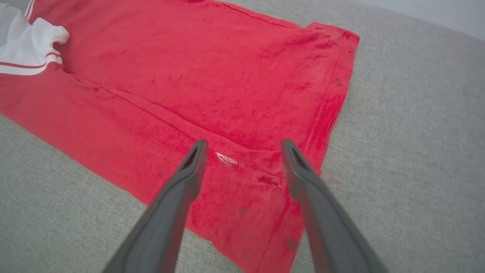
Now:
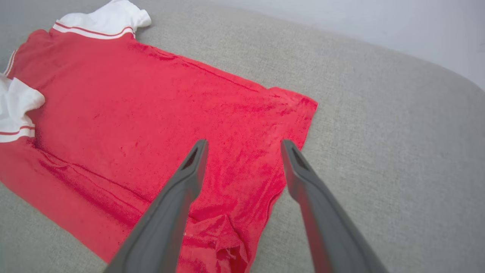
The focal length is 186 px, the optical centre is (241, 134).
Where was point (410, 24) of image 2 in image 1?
out of view
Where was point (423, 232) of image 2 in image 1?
out of view
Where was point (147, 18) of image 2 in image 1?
out of view
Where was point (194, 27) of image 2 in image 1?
out of view
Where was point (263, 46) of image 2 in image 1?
out of view
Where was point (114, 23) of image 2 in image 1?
out of view
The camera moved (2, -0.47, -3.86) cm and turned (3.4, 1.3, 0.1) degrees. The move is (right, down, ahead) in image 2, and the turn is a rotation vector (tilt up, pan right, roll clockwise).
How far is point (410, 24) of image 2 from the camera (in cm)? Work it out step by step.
Same point in image 1: out of view, so can't triangulate
Estimated depth ≈ 38.7 cm
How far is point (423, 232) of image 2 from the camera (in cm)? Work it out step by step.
Same point in image 1: out of view, so can't triangulate
Estimated depth ≈ 17.4 cm
